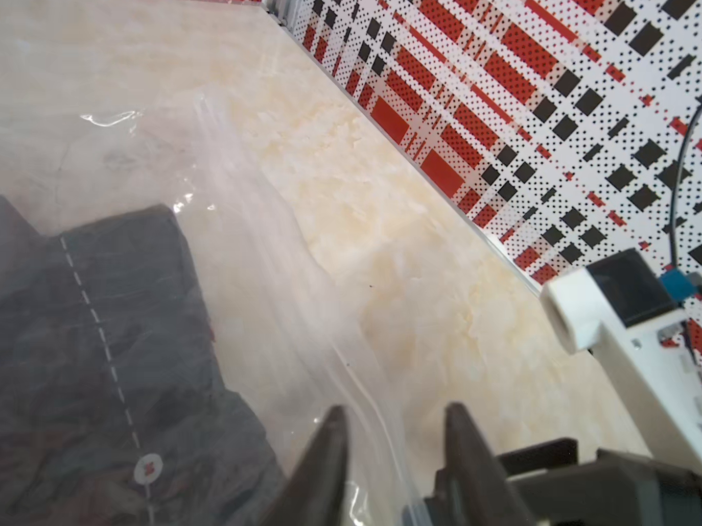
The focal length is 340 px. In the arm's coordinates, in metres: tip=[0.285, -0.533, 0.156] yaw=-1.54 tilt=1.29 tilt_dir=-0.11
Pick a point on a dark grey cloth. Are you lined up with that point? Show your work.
Dark grey cloth: at (19, 453)
Where the gripper would land if it went straight down: (276, 505)
Gap right in the image ≈ -0.113 m
Gap up in the image ≈ 0.007 m
Image right, in the arm's axes = (cos(yaw), sin(yaw)) = (cos(-1.54), sin(-1.54)) = (0.031, -1.000)
Image up, in the arm's axes = (-sin(yaw), cos(yaw)) = (1.000, 0.031)
Move = gap right × image right + gap up × image up = -0.113 × (0.031, -1.000) + 0.007 × (1.000, 0.031) = (0.003, 0.113) m
Target = tip + move = (0.285, -0.533) + (0.003, 0.113) = (0.288, -0.420) m
Length of the move = √(0.003² + 0.113²) = 0.113 m
Lined up (within 0.02 m)? 0.113 ≥ 0.02, so no
